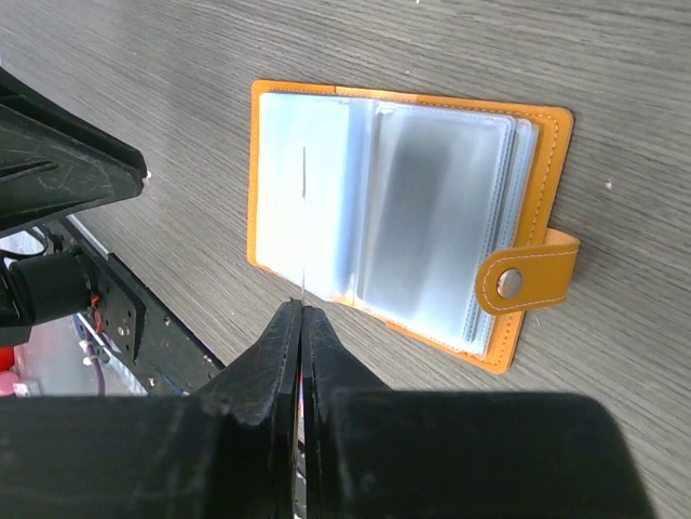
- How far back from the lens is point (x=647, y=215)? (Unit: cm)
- ~15.5cm
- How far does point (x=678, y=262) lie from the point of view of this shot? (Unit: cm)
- ~15.3cm
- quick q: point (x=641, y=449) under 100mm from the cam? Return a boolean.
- False
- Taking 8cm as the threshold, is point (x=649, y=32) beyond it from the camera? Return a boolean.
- True
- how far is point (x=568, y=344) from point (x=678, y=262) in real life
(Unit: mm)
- ~46mm
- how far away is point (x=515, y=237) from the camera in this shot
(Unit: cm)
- ~17.9cm
